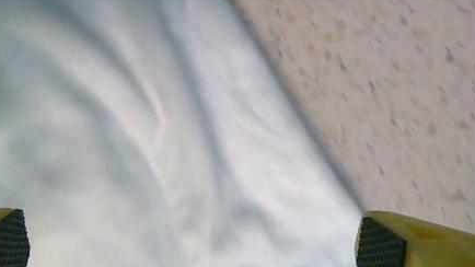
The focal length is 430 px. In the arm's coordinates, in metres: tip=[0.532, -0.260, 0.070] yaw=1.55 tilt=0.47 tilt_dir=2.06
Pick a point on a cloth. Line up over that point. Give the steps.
Cloth: at (45, 56)
Where the gripper would land: (130, 151)
Offset right in the image ≈ -0.023 m
Offset up in the image ≈ 0.033 m
Image right, in the arm's axes = (cos(yaw), sin(yaw)) = (cos(1.55), sin(1.55)) = (0.021, 1.000)
Image up, in the arm's axes = (-sin(yaw), cos(yaw)) = (-1.000, 0.021)
Move = offset right × image right + offset up × image up = -0.023 × (0.021, 1.000) + 0.033 × (-1.000, 0.021) = (-0.033, -0.022) m
Target = tip + move = (0.532, -0.260) + (-0.033, -0.022) = (0.499, -0.282) m
Distance to move = √((-0.033)² + (-0.022)²) = 0.040 m
Lined up before the move (within 0.02 m)? 0.040 ≥ 0.02, so no
